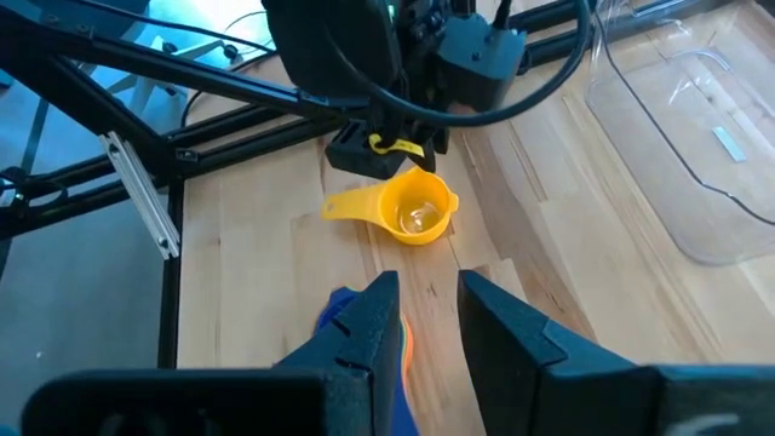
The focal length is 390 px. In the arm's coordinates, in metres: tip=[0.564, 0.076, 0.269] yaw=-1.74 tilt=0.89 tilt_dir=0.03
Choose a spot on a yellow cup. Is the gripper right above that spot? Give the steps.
Yellow cup: pixel (413, 200)
Going straight down, the gripper lands at: (482, 385)
Error right in the image ≈ -0.052 m
Error up in the image ≈ 0.182 m
Image right, in the arm's axes = (cos(yaw), sin(yaw)) = (cos(-1.74), sin(-1.74)) = (-0.168, -0.986)
Image up, in the arm's axes = (-sin(yaw), cos(yaw)) = (0.986, -0.168)
Move = error right × image right + error up × image up = -0.052 × (-0.168, -0.986) + 0.182 × (0.986, -0.168) = (0.188, 0.021) m
Target = tip + move = (0.564, 0.076) + (0.188, 0.021) = (0.752, 0.097) m
Distance to move = √(0.188² + 0.021²) = 0.189 m
Lined up (within 0.02 m)? 0.189 ≥ 0.02, so no
